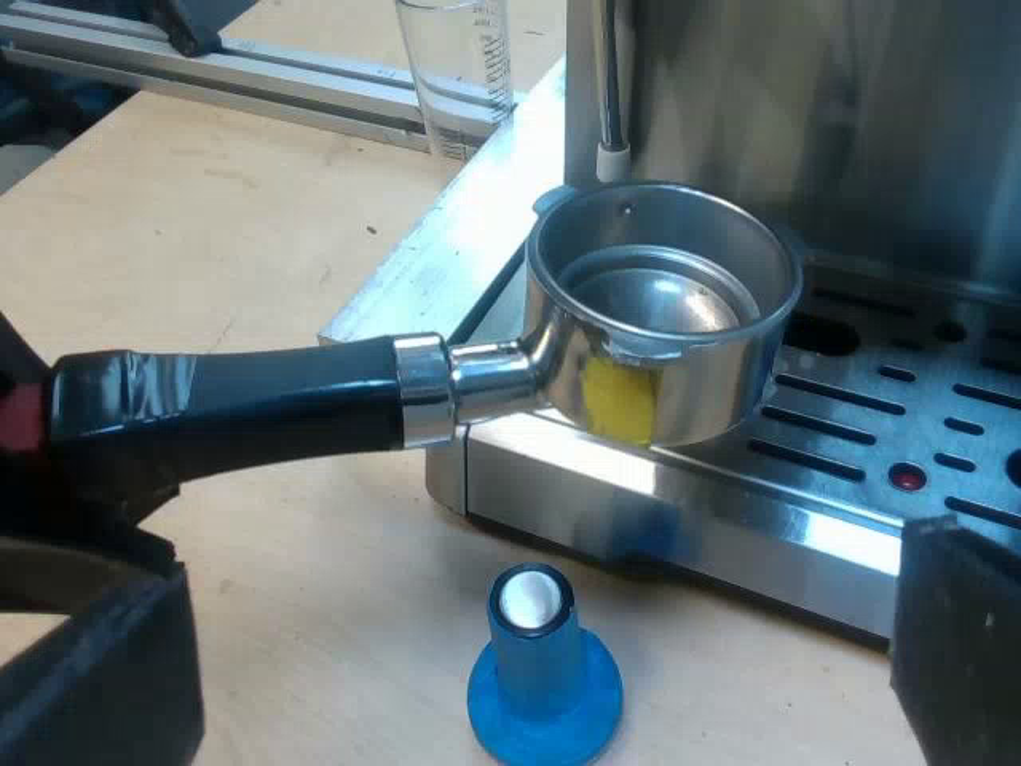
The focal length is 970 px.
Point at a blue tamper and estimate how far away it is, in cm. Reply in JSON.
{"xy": [543, 664], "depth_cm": 27.7}
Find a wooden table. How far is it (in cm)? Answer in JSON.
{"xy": [240, 240], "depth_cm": 51.1}
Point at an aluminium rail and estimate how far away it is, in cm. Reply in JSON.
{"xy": [240, 64], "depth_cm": 57.7}
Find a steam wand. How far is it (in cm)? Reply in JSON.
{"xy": [607, 96], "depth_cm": 36.0}
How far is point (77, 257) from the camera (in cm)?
51.4
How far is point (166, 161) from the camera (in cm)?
56.7
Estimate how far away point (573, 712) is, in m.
0.30
